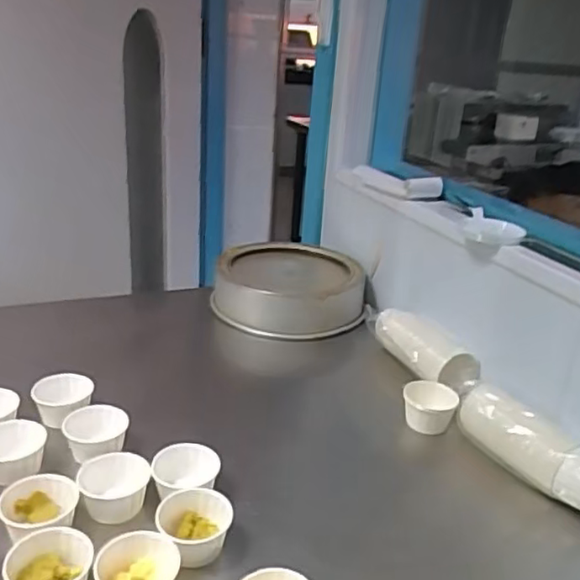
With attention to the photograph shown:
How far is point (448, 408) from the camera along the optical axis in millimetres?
736

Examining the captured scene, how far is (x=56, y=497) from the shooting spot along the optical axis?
23.82 inches

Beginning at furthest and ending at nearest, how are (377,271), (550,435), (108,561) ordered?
1. (377,271)
2. (550,435)
3. (108,561)

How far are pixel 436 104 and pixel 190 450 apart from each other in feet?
7.043

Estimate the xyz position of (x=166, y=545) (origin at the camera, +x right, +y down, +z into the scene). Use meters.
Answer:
(-0.106, 0.220, 0.535)

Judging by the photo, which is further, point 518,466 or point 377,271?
point 377,271

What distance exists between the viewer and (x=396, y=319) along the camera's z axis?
0.910 metres

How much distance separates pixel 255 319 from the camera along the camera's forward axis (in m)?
0.970

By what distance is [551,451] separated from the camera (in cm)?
64.6

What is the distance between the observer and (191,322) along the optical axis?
100.4 cm

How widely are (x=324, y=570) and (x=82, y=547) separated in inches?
8.41

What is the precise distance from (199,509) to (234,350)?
0.422 m

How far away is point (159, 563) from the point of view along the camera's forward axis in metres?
0.533

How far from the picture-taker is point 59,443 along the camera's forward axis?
2.371ft

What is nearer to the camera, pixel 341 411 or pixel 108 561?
pixel 108 561

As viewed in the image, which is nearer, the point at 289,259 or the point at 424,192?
the point at 424,192

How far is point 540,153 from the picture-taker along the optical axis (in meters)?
2.081

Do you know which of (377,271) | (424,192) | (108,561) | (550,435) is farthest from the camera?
(377,271)

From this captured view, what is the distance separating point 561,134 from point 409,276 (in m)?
1.610

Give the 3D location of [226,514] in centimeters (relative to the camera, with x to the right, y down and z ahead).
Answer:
(-6.0, 21.4, 58.9)

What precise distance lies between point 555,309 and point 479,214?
203mm

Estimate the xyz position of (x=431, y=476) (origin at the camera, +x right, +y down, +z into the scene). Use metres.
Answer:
(0.169, 0.223, 0.741)

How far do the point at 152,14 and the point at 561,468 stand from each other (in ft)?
5.301
